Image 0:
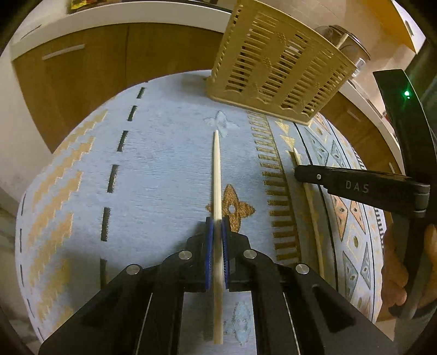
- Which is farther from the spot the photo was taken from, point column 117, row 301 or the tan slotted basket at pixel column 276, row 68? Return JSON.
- {"result": "tan slotted basket at pixel column 276, row 68"}
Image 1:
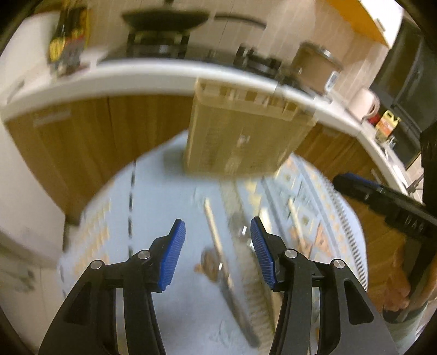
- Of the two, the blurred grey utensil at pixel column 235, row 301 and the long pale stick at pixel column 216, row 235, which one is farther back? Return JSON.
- {"result": "long pale stick"}
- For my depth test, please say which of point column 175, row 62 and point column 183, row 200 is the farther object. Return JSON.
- {"result": "point column 175, row 62"}
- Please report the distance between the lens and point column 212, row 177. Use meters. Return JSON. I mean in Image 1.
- {"result_m": 0.288}
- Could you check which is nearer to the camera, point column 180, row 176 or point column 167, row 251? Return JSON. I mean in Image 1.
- {"result": "point column 167, row 251"}
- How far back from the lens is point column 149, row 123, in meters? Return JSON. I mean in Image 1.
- {"result_m": 0.384}
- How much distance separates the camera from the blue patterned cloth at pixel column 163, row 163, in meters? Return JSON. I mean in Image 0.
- {"result_m": 0.146}
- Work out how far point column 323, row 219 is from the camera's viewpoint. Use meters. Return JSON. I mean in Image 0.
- {"result_m": 0.173}
